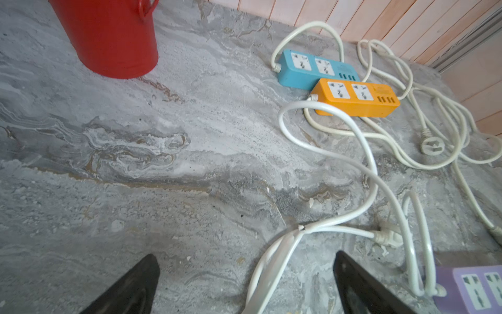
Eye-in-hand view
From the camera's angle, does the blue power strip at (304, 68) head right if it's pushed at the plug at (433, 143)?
yes
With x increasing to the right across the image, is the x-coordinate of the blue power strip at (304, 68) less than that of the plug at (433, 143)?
yes
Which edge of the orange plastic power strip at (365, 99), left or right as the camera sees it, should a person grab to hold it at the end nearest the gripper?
left
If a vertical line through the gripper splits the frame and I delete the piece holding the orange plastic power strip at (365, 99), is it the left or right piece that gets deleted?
right
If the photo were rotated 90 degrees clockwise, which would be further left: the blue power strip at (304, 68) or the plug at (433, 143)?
the plug
